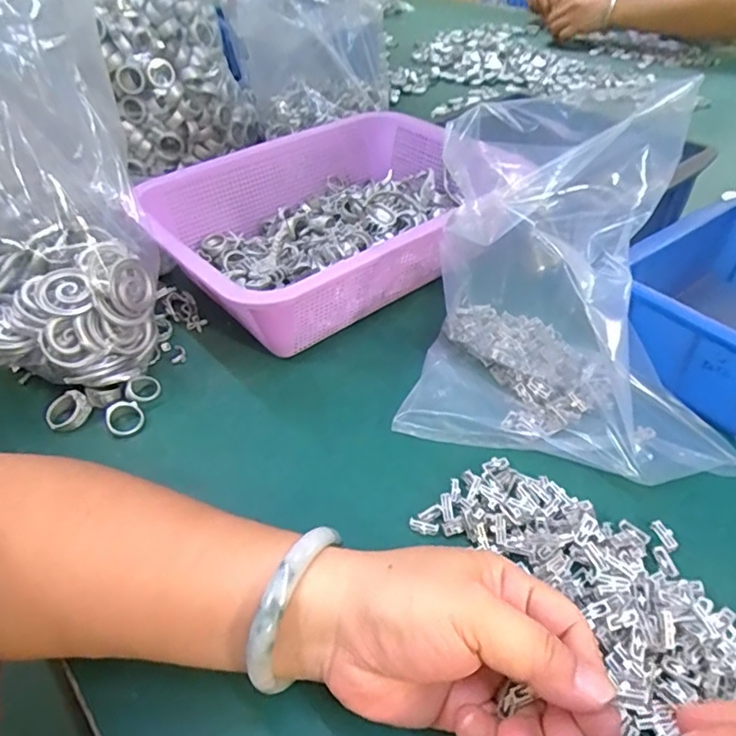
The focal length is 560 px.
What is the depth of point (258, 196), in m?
0.46
